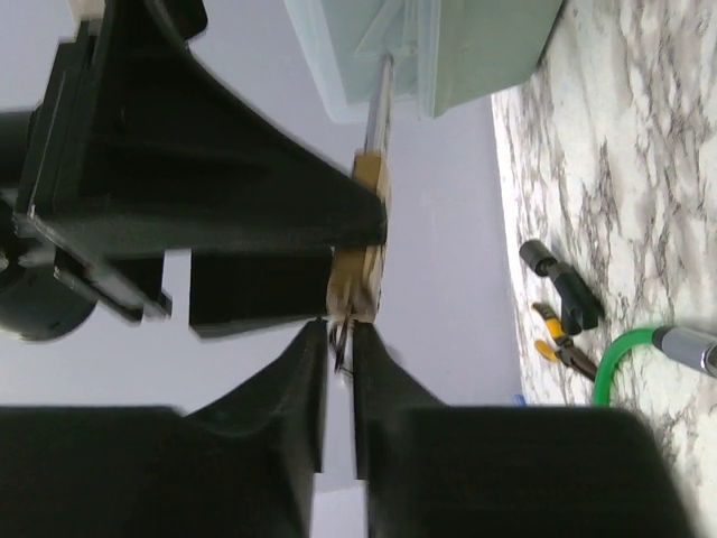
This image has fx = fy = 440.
point <625, 328> depth (from camera):
0.35 meters.
point <108, 218> to point <227, 297> straight line:
0.08 meters.
depth reading for point <108, 218>:
0.10 meters.
depth at point <252, 98>:
0.65 meters.
point <227, 297>/point <139, 109> farther from lens:
Point <227, 297>.
